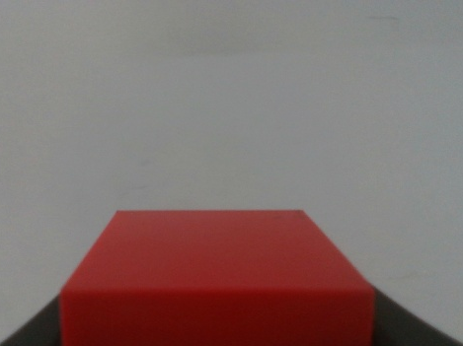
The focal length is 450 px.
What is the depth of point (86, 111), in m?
0.229
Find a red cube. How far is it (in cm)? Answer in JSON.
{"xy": [216, 282], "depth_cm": 8.3}
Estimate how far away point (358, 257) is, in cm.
24.7
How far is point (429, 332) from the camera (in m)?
0.079
